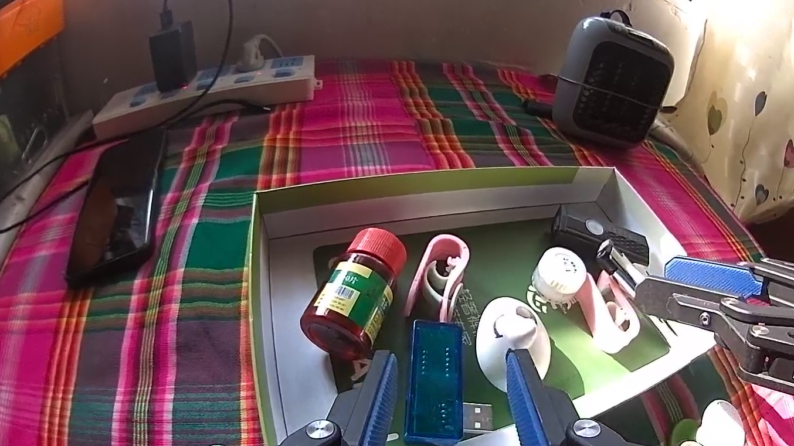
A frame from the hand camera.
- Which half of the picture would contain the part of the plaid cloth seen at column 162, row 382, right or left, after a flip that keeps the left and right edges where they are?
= left
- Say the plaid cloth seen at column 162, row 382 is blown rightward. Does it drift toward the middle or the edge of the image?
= the middle
